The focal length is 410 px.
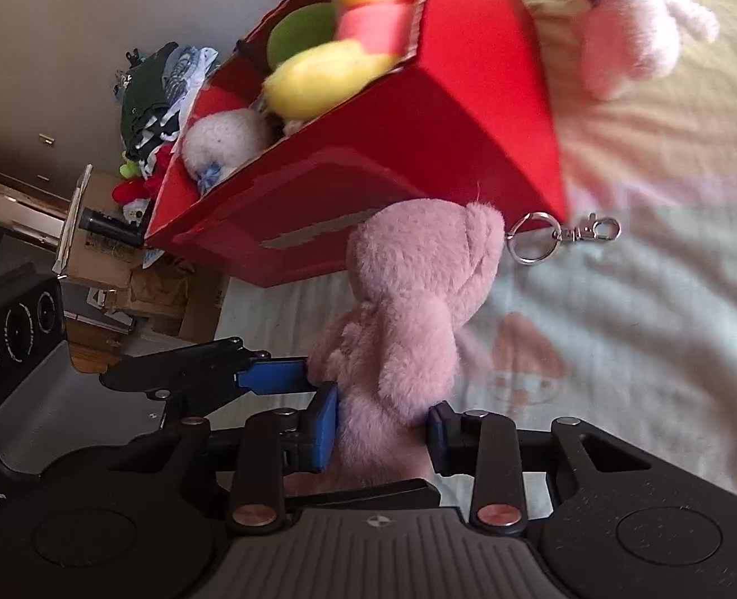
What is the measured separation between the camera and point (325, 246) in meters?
0.277

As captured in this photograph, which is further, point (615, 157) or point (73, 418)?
point (615, 157)

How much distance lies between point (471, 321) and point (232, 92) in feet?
1.113

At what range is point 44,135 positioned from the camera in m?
1.298

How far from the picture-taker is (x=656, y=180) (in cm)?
16.8

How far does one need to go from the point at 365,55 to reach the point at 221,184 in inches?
4.45

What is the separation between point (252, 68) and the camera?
13.55 inches

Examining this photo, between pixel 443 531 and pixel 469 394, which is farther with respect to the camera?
pixel 469 394

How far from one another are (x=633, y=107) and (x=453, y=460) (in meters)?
0.214

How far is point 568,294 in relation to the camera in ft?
0.627

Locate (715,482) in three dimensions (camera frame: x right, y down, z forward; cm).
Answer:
(14.2, 7.7, 11.5)

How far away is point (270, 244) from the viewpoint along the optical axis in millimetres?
282

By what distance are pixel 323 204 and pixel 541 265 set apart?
4.71 inches

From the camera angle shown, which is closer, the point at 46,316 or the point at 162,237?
the point at 46,316

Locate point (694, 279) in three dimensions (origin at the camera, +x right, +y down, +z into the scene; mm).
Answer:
(146, -8, 146)

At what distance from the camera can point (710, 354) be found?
13.2 cm

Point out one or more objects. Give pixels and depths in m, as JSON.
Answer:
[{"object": "pink plush bear", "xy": [407, 320], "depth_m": 0.134}, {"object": "white plush", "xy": [631, 23], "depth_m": 0.143}, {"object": "sheet", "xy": [687, 320], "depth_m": 0.144}]

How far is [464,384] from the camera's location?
0.219 metres
